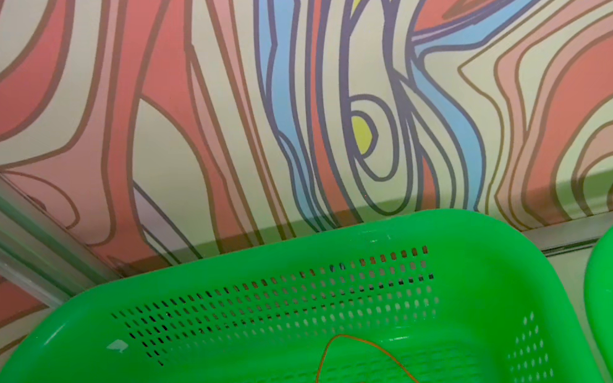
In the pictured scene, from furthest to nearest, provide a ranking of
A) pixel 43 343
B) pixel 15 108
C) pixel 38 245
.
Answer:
pixel 38 245 → pixel 43 343 → pixel 15 108

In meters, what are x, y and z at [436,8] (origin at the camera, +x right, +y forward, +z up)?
(0.079, 0.238, 0.102)

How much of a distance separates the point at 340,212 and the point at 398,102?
10.7 centimetres

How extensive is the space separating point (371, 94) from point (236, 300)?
17.2 centimetres

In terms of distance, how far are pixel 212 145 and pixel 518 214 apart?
0.26m

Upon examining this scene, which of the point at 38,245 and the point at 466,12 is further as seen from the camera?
the point at 38,245

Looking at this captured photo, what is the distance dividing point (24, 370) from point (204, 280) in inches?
5.34

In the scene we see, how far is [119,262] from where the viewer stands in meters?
0.40

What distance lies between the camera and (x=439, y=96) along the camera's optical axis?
10.87 inches

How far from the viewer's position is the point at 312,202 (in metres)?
0.34

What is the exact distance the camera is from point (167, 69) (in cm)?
26.9

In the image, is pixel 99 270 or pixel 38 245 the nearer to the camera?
pixel 38 245

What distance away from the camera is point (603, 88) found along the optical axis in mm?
266

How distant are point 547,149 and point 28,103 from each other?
1.197ft

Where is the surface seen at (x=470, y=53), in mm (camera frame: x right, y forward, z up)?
(107, 255, 83)

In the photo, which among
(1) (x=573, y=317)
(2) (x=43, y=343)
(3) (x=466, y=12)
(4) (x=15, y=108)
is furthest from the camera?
(2) (x=43, y=343)

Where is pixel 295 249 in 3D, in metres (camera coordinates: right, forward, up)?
(-0.005, 0.293, -0.037)

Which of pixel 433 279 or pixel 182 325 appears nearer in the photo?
pixel 433 279

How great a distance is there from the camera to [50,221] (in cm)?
35.4

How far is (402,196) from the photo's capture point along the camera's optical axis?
337 millimetres

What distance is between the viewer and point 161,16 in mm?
247

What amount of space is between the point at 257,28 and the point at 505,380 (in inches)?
10.41

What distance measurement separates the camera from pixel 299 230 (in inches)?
14.38
